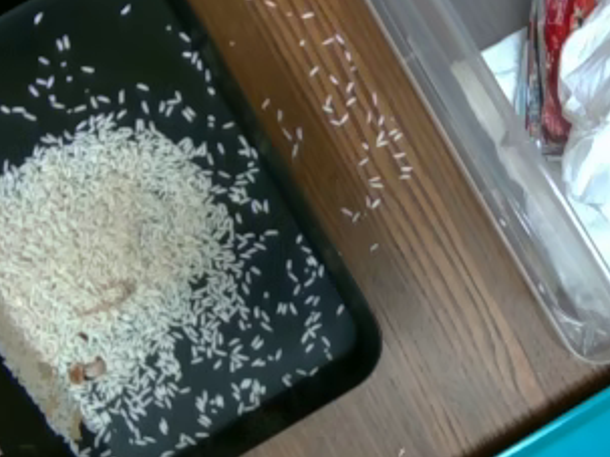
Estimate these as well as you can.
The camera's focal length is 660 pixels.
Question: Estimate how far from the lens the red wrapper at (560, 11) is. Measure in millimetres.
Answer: 334 millimetres

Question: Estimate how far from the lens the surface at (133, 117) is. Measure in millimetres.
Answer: 361 millimetres

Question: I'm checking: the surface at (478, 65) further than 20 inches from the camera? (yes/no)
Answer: no

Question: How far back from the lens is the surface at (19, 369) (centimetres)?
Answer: 35.8 centimetres

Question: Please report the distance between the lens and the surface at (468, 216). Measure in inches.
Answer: 14.1 inches

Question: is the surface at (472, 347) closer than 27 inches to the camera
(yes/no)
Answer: yes

